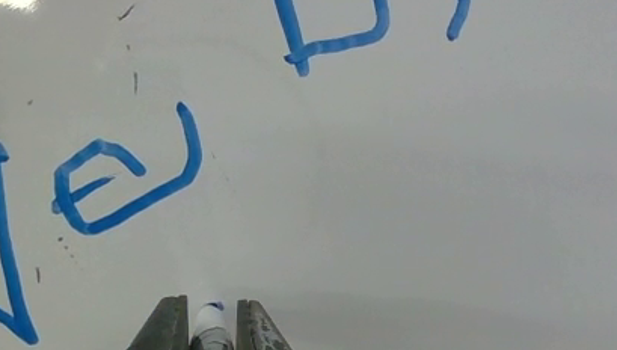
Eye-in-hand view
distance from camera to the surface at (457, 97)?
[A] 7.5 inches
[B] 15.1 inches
A

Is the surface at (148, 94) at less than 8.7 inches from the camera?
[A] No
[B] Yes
B

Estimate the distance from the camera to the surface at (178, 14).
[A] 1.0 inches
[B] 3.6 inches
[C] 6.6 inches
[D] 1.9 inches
C

